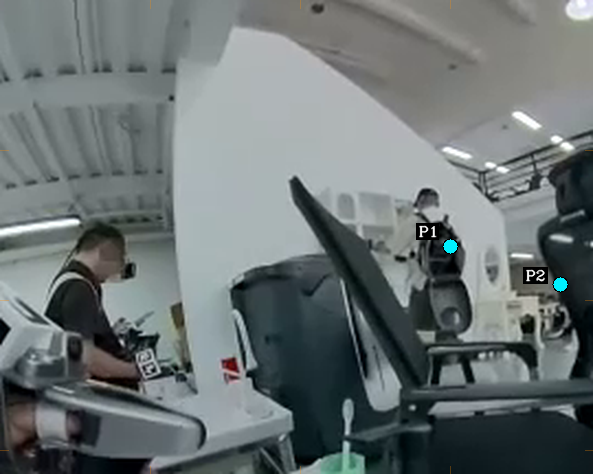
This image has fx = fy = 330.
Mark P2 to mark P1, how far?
1.23 m

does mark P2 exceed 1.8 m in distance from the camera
No

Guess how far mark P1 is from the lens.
2.02 m

